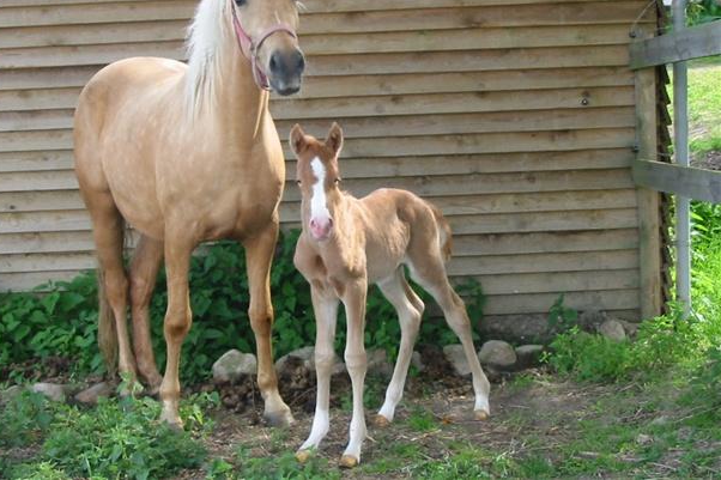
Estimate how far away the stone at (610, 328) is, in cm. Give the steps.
Edge pixels: (597, 327), (627, 337)
True span ~ 19.7 cm
Span in the image = sqrt((627 - 597)**2 + (337 - 327)**2) = 32 px
Focal length ~ 1000 px
Depth = focal length * true span / span in the image = 1000 * 19.7 / 32 = 615.6 cm
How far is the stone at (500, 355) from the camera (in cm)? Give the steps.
Edge pixels: (478, 355), (517, 355)
True span ~ 22.9 cm
Span in the image = 517 - 478 = 39 px
Depth = focal length * true span / span in the image = 1000 * 22.9 / 39 = 587.2 cm
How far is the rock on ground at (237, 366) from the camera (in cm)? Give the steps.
Edge pixels: (211, 366), (256, 366)
True span ~ 25.8 cm
Span in the image = 256 - 211 = 45 px
Depth = focal length * true span / span in the image = 1000 * 25.8 / 45 = 573.3 cm
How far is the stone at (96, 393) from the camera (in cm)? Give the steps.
Edge pixels: (76, 402), (113, 386)
True span ~ 22.8 cm
Span in the image = sqrt((113 - 76)**2 + (402 - 386)**2) = 40 px
Depth = focal length * true span / span in the image = 1000 * 22.8 / 40 = 570.0 cm
